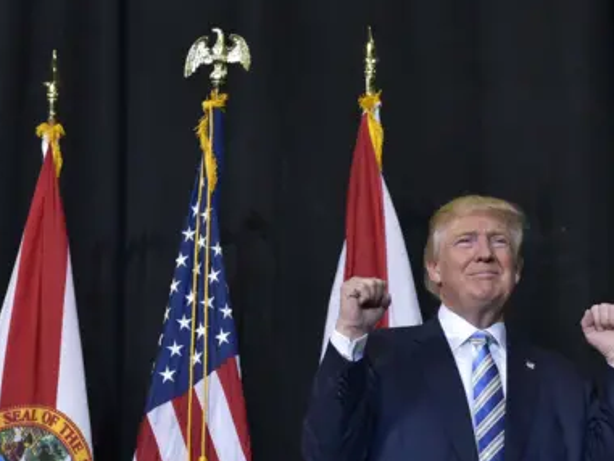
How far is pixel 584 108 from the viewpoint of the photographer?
358 cm

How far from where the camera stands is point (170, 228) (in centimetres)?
396

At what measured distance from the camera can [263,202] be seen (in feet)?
12.6

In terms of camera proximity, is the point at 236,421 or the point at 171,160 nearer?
the point at 236,421

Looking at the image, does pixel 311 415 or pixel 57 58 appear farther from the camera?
pixel 57 58

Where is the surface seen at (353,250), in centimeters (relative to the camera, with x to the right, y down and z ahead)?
(13, 6, 343)

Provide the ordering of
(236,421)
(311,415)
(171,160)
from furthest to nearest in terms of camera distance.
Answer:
1. (171,160)
2. (236,421)
3. (311,415)

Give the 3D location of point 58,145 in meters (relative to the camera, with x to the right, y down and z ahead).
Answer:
(-0.77, -0.26, 3.84)

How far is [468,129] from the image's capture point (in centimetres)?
376

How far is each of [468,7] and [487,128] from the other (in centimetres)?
43

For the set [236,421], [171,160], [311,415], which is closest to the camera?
[311,415]

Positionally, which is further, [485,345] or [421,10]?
[421,10]

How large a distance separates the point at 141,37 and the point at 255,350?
3.80 feet

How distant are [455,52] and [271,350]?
1079mm

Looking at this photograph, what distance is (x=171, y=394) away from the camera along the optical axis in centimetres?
344

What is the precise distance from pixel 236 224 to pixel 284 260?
0.64ft

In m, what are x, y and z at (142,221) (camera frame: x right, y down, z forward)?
(-0.53, -0.03, 3.98)

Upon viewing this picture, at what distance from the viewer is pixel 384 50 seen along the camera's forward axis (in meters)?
3.91

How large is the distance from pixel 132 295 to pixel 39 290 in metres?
0.37

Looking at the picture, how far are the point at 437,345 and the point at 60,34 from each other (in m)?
2.32

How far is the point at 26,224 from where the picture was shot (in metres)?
3.80

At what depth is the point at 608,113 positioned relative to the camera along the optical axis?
3572mm

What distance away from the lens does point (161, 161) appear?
3999 millimetres
